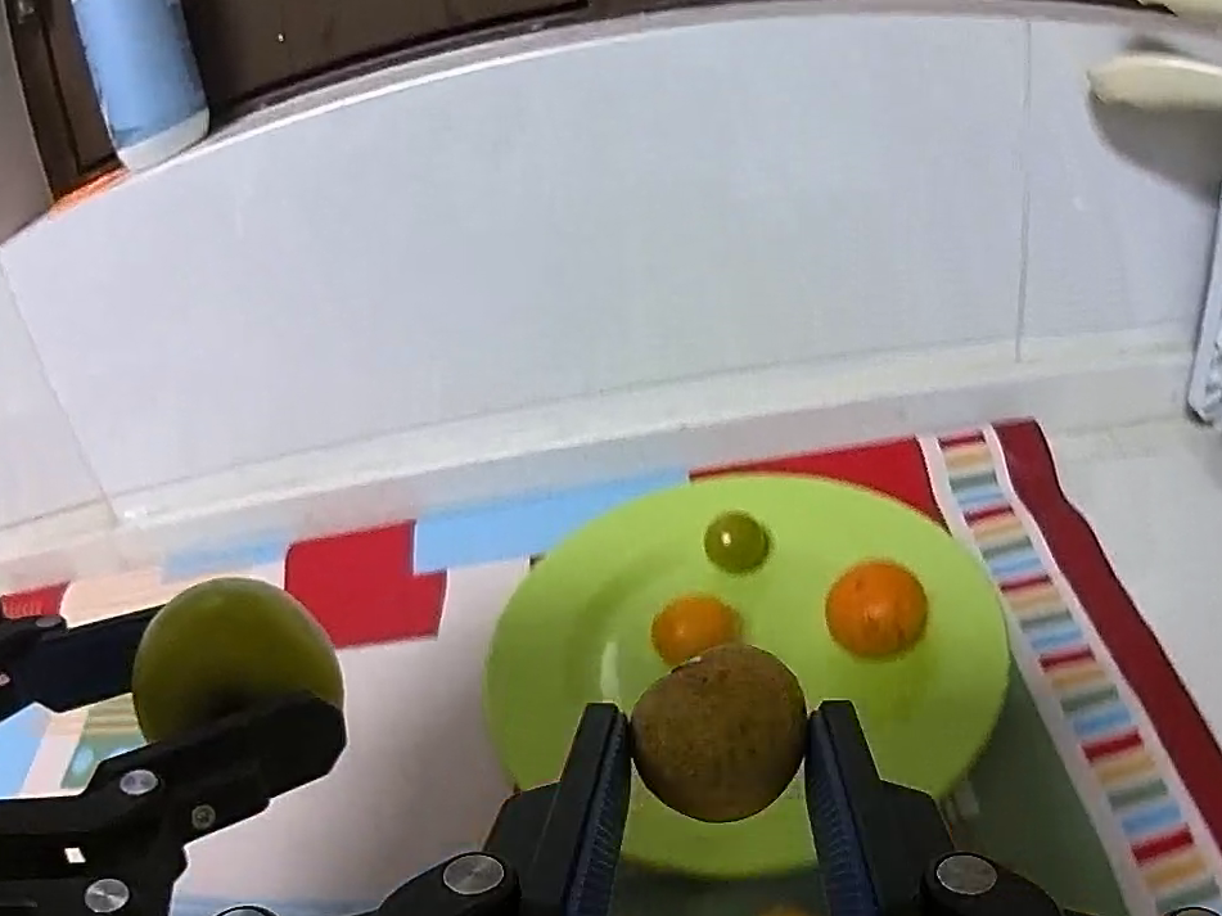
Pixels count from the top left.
**Question:** open gripper how much for the smaller orange near (873, 604)?
**Answer:** around 4 cm

**Question:** Camera distance of the small tan fruit near (722, 726)?
**Answer:** around 11 cm

**Question:** At what distance from the camera does the soap bottle appear?
**Answer:** around 30 cm

**Question:** Quick check: width of the small tan fruit near (722, 726)?
**Answer:** around 3 cm

**Question:** How distant is the soap bottle near (166, 117) from the small tan fruit near (722, 726)?
**Answer:** around 42 cm

**Question:** Estimate how far from the lens the smaller orange near (873, 604) is.
**Answer:** around 31 cm

